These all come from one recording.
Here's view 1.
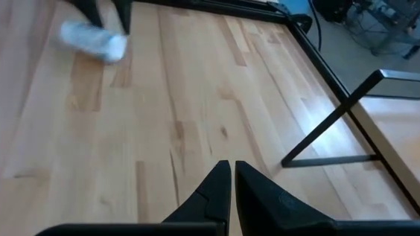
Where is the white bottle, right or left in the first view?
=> Left
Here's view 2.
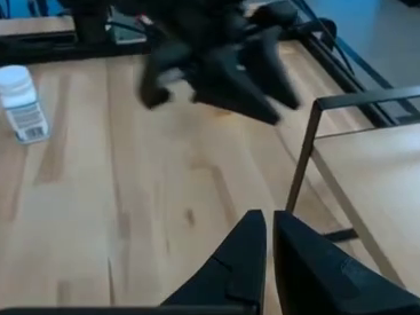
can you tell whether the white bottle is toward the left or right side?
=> Left
